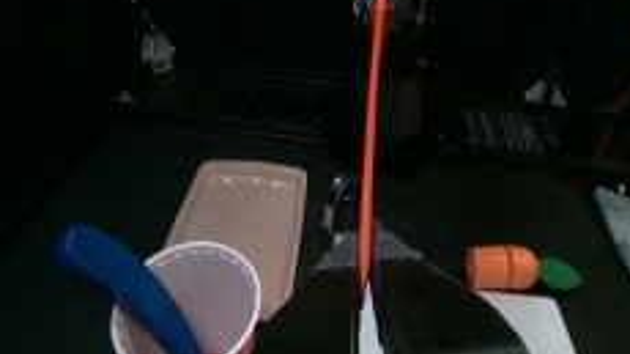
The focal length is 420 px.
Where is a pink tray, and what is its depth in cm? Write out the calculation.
Position in the image: (253, 209)
Edges: (175, 228), (297, 246)
Span in the image = sqrt((297 - 175)^2 + (246 - 228)^2) = 123 px
Physical span: about 15.4 cm
Depth = focal length * physical span / span in the image = 420 * 15.4 / 123 = 52.6 cm
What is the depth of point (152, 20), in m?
0.810
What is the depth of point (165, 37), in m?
0.856
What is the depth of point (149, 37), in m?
0.816
